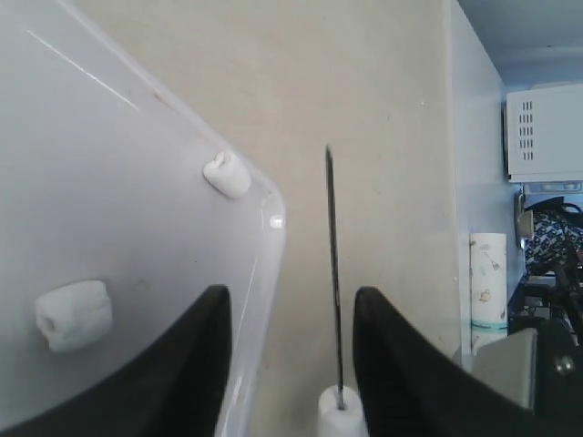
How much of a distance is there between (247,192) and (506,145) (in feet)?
4.100

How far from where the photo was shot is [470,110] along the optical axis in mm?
961

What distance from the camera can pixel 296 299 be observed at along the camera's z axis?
0.344 metres

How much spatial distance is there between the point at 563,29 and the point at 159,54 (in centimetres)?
141.5

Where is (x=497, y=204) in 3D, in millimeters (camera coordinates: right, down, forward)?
(566, 19, 1231)

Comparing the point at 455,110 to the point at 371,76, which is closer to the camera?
the point at 371,76

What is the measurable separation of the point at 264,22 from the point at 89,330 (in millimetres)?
238

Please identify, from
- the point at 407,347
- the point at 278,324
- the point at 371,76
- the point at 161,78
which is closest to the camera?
the point at 407,347

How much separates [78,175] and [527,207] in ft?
5.552

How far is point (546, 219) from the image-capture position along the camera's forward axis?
162.5 centimetres

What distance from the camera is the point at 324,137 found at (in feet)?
1.301

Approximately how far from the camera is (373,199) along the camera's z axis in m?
0.487

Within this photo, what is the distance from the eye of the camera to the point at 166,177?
0.232m

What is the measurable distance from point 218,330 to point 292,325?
0.815 ft

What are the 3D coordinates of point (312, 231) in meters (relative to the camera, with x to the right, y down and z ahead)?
(0.019, 0.028, 0.370)

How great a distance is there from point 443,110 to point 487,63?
0.501m

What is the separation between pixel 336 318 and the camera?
0.401 meters

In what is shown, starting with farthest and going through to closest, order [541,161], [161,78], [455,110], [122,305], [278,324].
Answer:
[541,161], [455,110], [278,324], [161,78], [122,305]

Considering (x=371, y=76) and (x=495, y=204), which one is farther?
(x=495, y=204)

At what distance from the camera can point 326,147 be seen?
39.9 centimetres

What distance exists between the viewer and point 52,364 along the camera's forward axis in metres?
0.178

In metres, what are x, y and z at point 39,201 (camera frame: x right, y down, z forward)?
(-0.098, 0.002, 0.178)

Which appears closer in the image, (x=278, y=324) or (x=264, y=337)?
(x=264, y=337)
